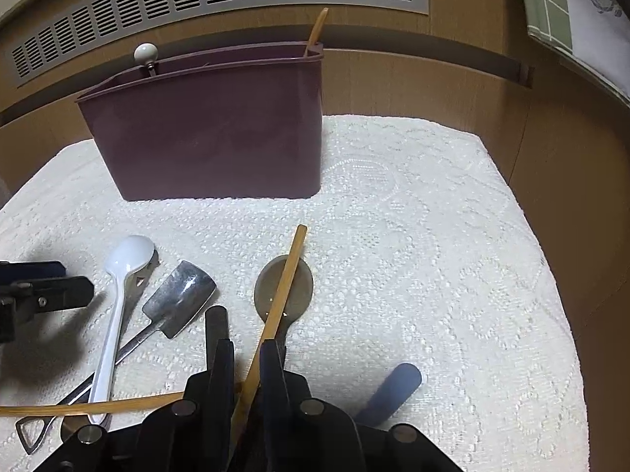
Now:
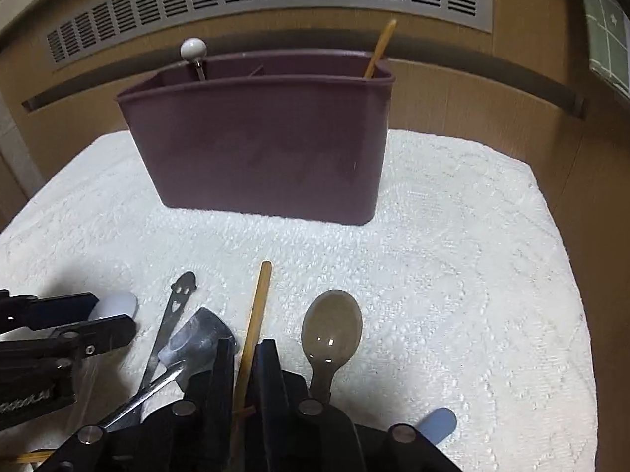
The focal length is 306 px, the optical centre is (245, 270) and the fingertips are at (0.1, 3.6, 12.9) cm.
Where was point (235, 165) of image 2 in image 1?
[186, 151]
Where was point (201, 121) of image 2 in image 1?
[153, 113]
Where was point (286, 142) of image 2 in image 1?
[230, 124]
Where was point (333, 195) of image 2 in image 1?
[277, 170]
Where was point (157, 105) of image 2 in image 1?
[113, 102]
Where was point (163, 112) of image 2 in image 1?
[119, 108]
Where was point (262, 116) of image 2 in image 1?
[206, 102]
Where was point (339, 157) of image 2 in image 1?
[280, 135]
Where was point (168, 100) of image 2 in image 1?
[123, 96]
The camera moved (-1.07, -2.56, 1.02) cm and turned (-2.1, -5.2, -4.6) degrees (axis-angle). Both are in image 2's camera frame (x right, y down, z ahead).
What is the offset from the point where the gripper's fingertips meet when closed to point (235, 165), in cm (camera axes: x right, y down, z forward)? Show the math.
Match in image 1: (186, 151)
Lens distortion: too large to triangulate
Depth by eye ≈ 19.9 cm
Right of the camera ≈ -0.7 cm
Down from the camera ≈ -7.1 cm
From the fingertips = (right, down, depth) − fingertips = (-0.7, -7.1, 19.9) − (0.1, 3.6, 12.9) = (-0.8, -10.7, 7.0) cm
Is that point where the fingertips would close? no
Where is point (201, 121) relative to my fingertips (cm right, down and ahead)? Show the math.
Match in image 1: (153, 113)
Lens distortion: too large to triangulate
Depth by eye ≈ 17.7 cm
Right of the camera ≈ -2.8 cm
Down from the camera ≈ -9.5 cm
From the fingertips = (right, down, depth) − fingertips = (-2.8, -9.5, 17.7) − (0.1, 3.6, 12.9) = (-2.9, -13.1, 4.8) cm
Is that point where the fingertips would close? no
